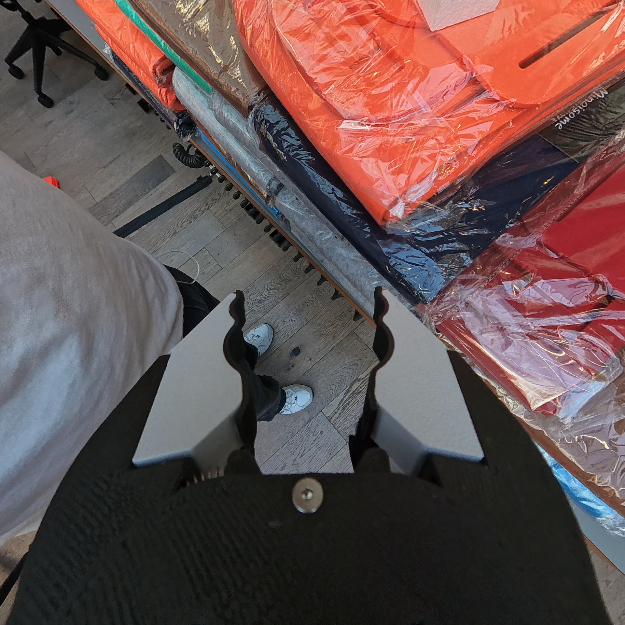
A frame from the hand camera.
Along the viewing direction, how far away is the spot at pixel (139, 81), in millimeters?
Roughly 546 mm
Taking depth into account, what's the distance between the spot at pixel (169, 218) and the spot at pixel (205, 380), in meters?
Roughly 1.614 m
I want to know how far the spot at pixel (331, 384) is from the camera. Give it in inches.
Roughly 45.1 in
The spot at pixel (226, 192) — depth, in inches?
Roughly 55.9 in
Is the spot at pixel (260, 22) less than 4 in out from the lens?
No
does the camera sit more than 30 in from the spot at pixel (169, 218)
Yes
